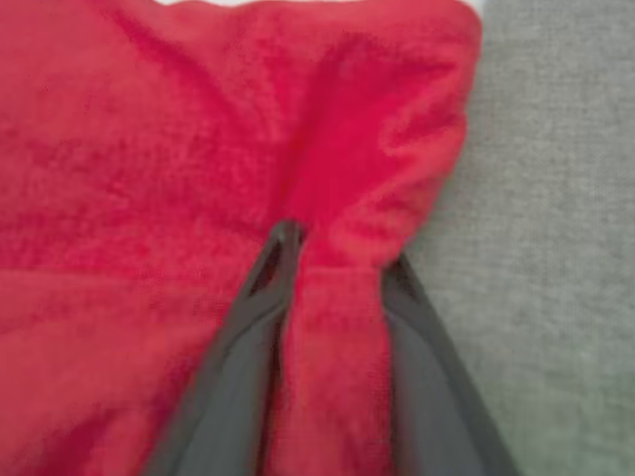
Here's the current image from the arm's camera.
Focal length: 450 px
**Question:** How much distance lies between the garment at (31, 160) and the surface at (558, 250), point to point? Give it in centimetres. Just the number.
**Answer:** 11.3

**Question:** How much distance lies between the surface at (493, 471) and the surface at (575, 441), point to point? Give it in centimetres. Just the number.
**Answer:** 2.5

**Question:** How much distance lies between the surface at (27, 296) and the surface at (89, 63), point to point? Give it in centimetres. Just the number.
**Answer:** 5.6

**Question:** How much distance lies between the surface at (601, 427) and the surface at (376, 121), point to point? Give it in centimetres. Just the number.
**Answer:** 6.7

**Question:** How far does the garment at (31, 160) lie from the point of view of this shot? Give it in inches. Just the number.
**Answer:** 3.9

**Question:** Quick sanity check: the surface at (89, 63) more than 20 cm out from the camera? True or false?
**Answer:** false

